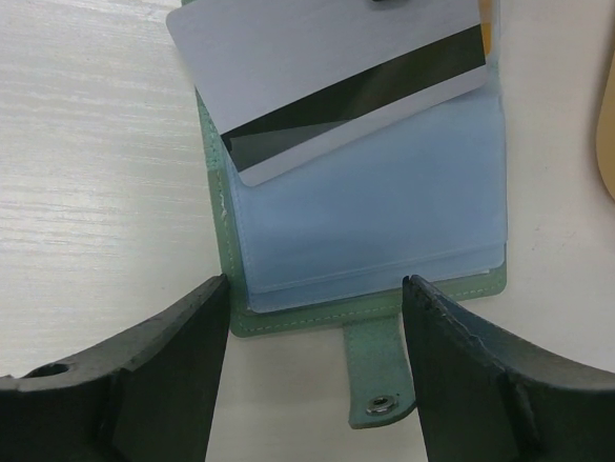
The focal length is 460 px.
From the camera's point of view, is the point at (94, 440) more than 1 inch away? yes
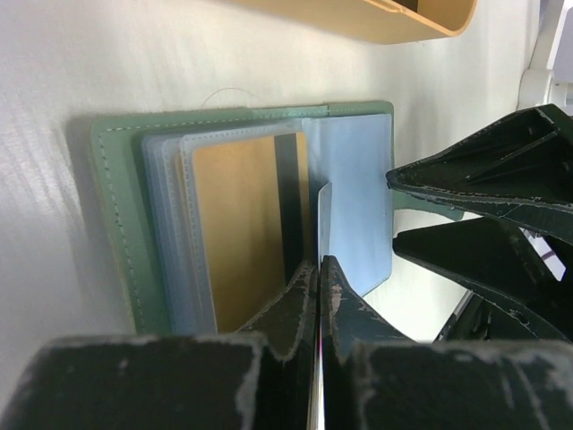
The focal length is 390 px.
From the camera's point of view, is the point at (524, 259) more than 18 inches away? no
